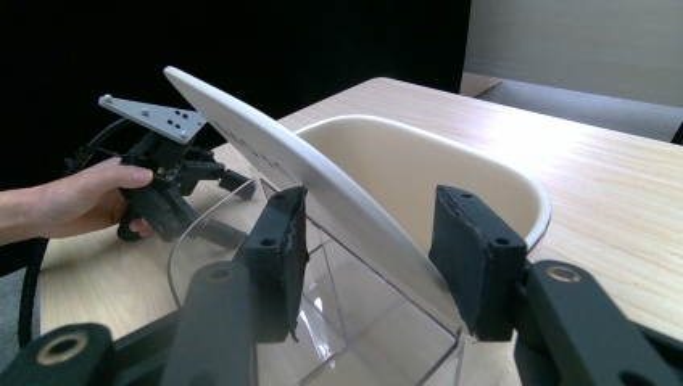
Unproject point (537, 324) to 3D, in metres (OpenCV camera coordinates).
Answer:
(0.037, 0.025, 0.065)

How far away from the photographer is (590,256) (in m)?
0.285

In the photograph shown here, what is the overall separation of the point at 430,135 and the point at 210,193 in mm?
331

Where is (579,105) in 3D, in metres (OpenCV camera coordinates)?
(1.012, -0.371, 1.476)

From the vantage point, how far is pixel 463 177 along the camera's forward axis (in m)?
0.192

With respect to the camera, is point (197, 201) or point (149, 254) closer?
point (149, 254)

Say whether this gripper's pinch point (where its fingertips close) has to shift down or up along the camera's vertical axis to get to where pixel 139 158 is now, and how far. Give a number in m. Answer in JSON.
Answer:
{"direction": "up", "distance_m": 0.038}

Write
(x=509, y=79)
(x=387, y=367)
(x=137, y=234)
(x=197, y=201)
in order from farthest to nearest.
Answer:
1. (x=509, y=79)
2. (x=197, y=201)
3. (x=137, y=234)
4. (x=387, y=367)

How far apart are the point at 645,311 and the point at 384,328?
0.593 feet

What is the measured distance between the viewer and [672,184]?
33.8 cm

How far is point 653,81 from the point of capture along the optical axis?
1320mm

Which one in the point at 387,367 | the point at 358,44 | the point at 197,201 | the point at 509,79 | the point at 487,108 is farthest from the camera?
the point at 509,79

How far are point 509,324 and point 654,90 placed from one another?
1.762m

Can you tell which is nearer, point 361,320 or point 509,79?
point 361,320

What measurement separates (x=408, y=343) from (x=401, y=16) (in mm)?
1170

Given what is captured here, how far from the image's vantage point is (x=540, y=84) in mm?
1634

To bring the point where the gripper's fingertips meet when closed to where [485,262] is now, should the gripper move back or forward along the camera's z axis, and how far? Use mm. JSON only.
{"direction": "back", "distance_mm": 39}

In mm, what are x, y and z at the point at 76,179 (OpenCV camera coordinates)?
(-238, -12, 313)

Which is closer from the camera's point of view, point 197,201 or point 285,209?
point 285,209

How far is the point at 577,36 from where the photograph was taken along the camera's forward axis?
143.4 centimetres

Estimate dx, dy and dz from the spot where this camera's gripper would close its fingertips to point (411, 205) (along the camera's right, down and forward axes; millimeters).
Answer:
(38, 2, 123)

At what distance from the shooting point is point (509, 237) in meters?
0.074

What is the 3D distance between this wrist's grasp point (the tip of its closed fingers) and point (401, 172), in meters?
0.123

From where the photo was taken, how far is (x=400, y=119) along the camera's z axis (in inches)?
21.31

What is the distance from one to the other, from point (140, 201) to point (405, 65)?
3.775ft

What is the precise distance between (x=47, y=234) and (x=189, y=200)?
14.4 centimetres

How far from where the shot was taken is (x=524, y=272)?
0.073 m
